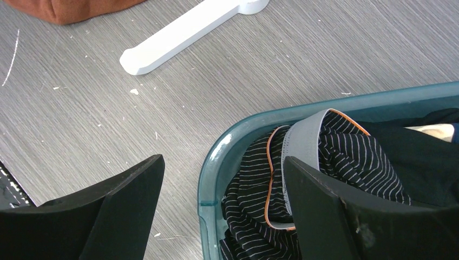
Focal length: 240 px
I need to center on the teal basket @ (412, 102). Shift left or right?
=> right
What is the lateral distance, with direction, from the gripper tips to the rust cloth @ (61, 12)? Answer in cm.
=> 19.9 cm to the left
How far should I advance the hand so its fingertips are level with the teal basket? Answer in cm.
=> 7.6 cm
Forward gap along the approach axis between gripper tips and the rust cloth? Answer in cm.
=> 21.5 cm
